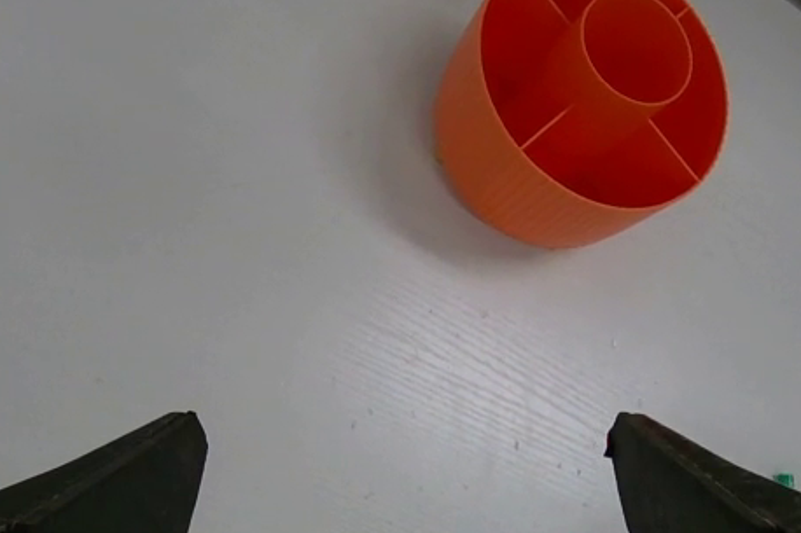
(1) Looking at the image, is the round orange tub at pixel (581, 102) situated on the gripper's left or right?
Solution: Right
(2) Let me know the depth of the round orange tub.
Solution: 33.1cm
